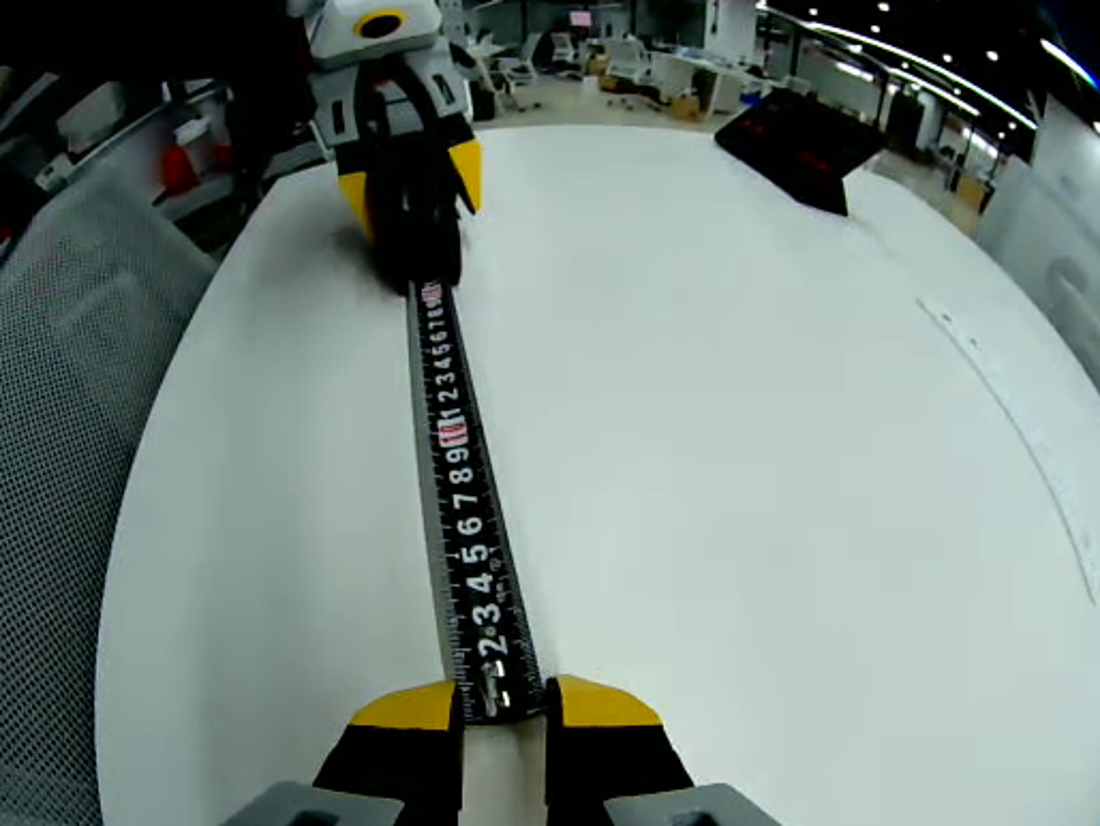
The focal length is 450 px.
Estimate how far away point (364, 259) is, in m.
0.266
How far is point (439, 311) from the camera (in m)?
0.218
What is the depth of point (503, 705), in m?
0.111
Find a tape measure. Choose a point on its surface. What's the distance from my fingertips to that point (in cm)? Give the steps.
Where the fingertips would meet: at (517, 662), depth ≈ 12.5 cm
Tape measure: at (480, 602), depth ≈ 13.1 cm
Ahead = object depth - fingertip depth = 13.1 - 12.5 = 0.6 cm
Right of the fingertips ≈ -1.1 cm
Down from the fingertips ≈ -1.8 cm
Total distance = sqrt(ahead^2 + right^2 + down^2) = sqrt(0.6^2 + (-1.1)^2 + (-1.8)^2) = 2.2 cm
